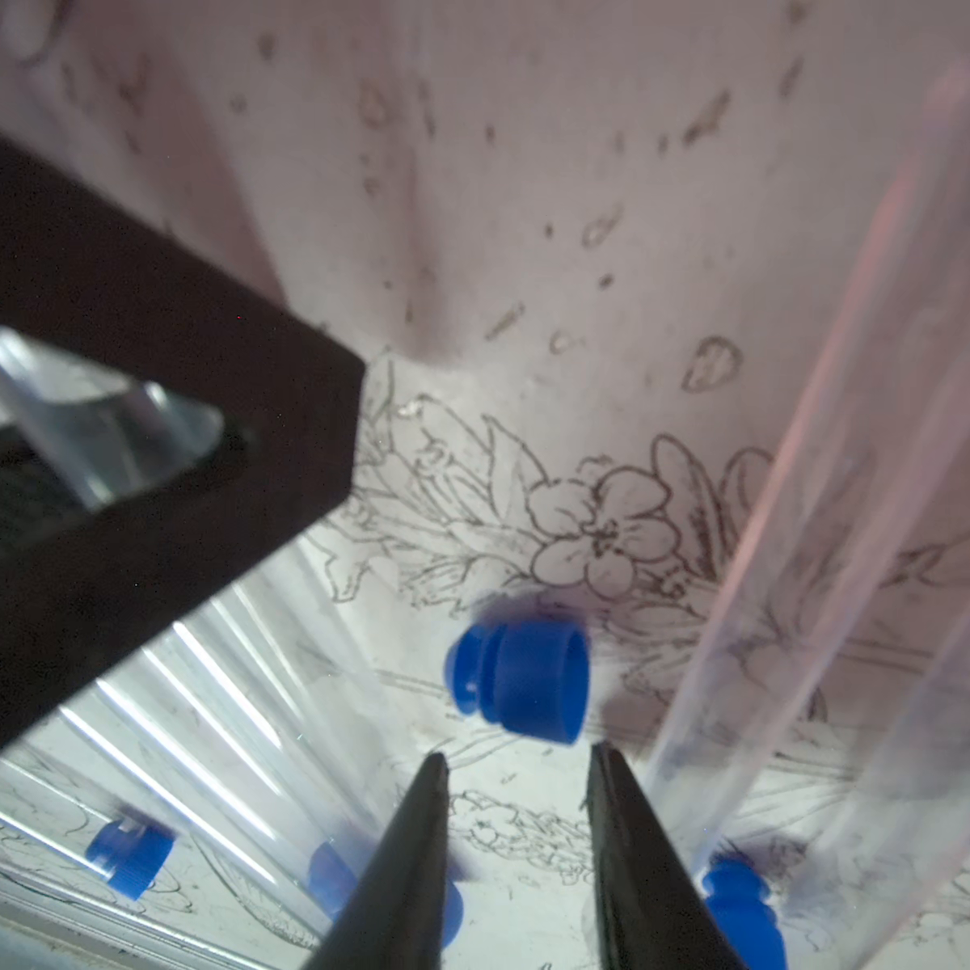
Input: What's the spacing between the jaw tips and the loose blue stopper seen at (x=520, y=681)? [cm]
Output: 2.6
